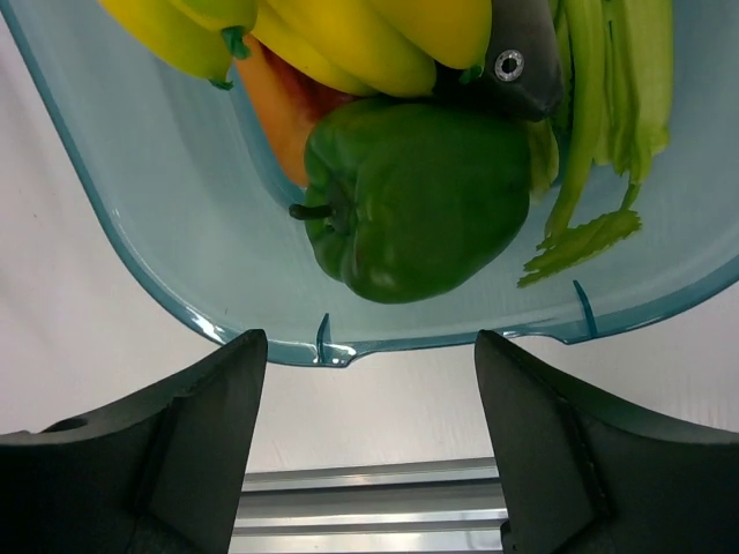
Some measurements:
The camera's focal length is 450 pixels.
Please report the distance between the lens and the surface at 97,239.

27.9 cm.

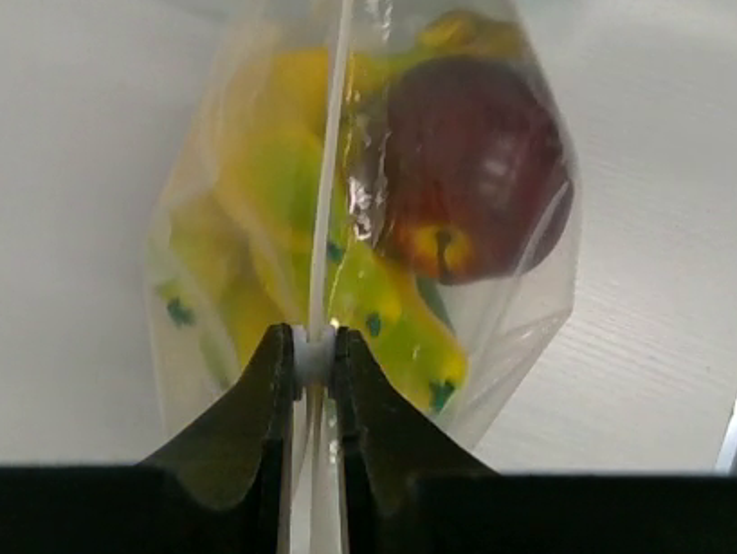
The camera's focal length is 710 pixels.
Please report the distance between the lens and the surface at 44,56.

36.1 cm.

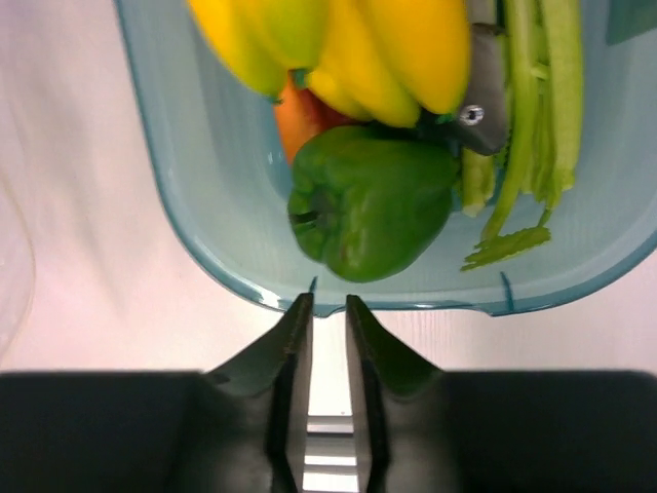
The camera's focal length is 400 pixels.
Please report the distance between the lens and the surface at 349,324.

11.1 cm.

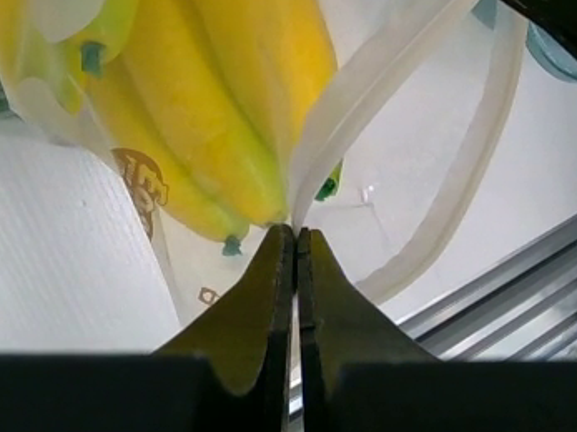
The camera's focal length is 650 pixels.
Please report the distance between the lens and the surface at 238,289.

10.4 cm.

